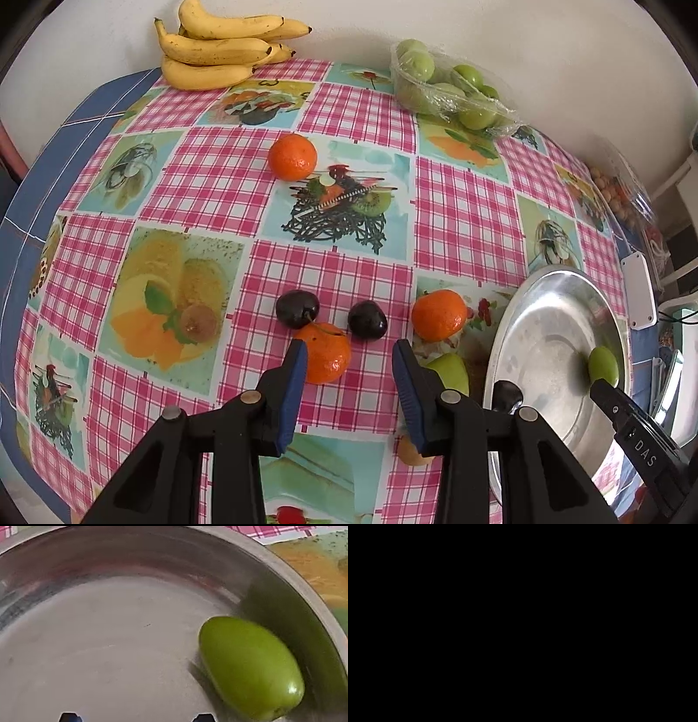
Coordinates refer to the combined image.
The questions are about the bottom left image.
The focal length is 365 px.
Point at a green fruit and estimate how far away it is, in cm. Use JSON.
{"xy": [251, 669], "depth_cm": 15.3}
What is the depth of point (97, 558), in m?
0.196
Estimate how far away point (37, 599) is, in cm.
20.0
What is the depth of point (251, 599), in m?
0.179
